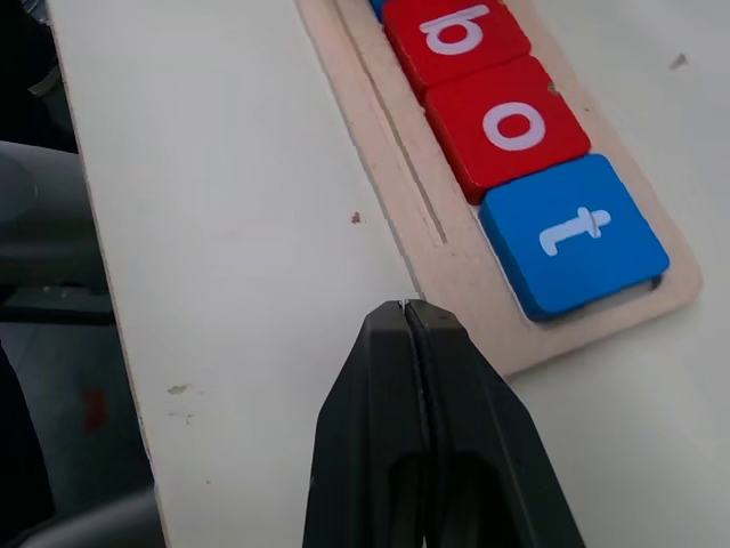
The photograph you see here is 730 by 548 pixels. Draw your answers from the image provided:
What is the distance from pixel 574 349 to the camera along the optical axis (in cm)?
10.3

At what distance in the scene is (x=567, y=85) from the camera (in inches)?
4.72

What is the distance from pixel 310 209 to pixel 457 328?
0.197ft

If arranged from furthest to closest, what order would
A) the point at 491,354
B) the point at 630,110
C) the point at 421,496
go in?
1. the point at 630,110
2. the point at 491,354
3. the point at 421,496

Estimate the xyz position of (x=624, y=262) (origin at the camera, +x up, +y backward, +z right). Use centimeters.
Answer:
(0.3, -9.7, 5.8)

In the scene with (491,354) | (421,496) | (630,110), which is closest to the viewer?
(421,496)

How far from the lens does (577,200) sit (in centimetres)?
10.2

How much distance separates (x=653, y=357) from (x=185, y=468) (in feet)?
0.36

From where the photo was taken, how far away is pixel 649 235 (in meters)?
0.10

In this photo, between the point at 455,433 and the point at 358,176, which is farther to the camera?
the point at 358,176

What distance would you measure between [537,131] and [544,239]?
28 mm

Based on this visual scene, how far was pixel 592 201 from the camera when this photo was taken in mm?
102

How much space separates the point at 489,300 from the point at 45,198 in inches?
11.35

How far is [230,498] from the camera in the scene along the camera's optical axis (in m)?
0.10

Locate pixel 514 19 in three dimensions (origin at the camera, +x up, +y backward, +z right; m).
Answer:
(0.068, -0.120, 0.042)

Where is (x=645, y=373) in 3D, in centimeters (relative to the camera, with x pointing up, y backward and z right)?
(-2.3, -10.2, 6.5)

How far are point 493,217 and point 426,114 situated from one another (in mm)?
35

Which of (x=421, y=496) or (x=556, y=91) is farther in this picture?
(x=556, y=91)

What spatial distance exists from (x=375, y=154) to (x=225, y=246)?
0.153 ft

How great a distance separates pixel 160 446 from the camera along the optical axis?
4.13 inches

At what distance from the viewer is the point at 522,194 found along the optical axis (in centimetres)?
10.3

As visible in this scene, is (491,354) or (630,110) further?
(630,110)

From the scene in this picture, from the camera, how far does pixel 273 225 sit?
12.1 cm
